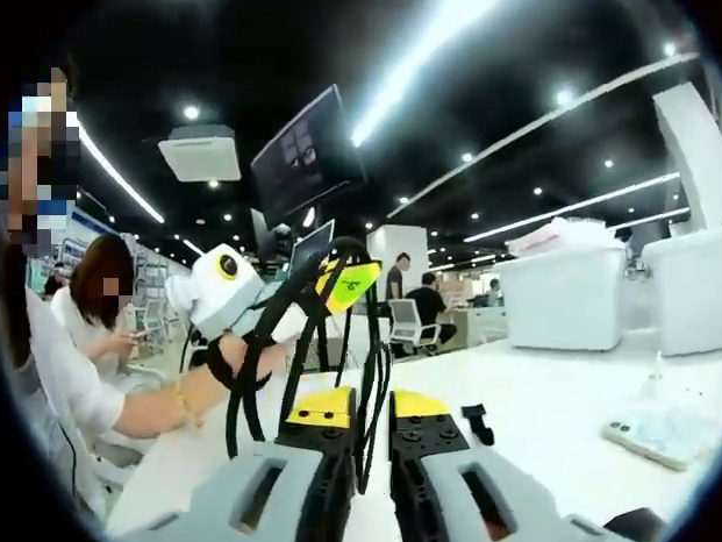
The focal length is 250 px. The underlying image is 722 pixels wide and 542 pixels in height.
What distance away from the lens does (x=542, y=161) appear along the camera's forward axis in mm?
2714

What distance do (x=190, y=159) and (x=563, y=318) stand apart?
337.8 cm

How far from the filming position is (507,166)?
3.09 meters

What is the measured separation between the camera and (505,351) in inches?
24.90

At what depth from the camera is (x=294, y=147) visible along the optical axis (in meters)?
0.80

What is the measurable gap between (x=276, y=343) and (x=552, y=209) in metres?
5.81

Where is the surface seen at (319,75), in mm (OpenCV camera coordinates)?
(-415, -1761, 1673)

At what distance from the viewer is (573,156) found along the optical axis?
2349mm

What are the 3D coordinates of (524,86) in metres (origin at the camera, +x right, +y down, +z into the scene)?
(1.660, -1.943, 1.572)

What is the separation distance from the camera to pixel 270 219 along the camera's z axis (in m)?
1.04

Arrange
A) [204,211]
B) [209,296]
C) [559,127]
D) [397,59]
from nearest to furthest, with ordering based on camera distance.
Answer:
[209,296]
[397,59]
[559,127]
[204,211]

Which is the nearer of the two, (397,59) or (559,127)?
(397,59)

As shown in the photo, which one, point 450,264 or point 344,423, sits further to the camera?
point 450,264

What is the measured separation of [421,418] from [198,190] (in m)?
4.49

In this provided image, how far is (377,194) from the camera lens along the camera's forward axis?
4.26m

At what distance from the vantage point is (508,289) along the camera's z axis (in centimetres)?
66.6

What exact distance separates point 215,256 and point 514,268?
73.6 centimetres

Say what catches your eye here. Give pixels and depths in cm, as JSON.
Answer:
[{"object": "white tabletop", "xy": [551, 392], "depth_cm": 28.3}]
